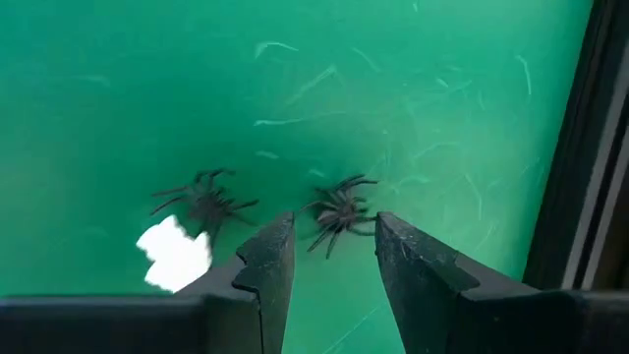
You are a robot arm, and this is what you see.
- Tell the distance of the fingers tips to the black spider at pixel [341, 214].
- 15 millimeters
